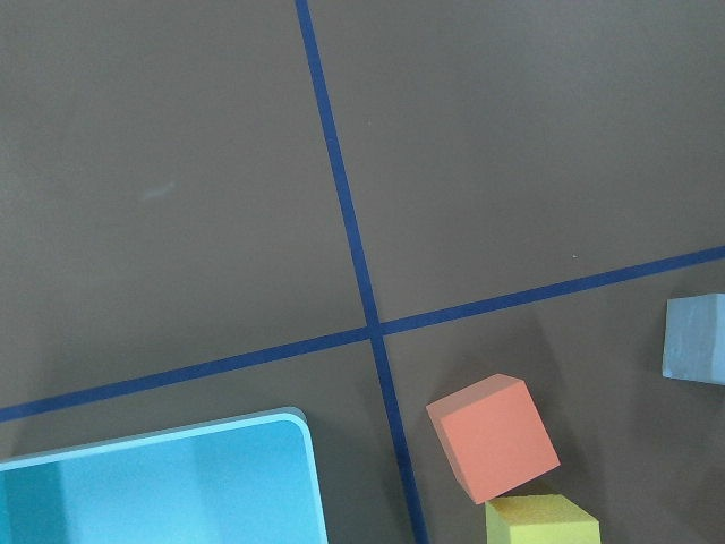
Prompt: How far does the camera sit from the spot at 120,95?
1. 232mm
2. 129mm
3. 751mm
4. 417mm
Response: 4

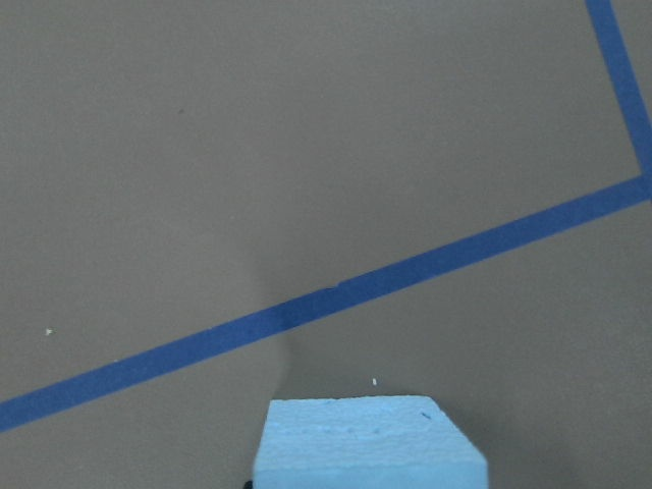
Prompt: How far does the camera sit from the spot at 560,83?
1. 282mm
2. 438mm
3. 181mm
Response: 3

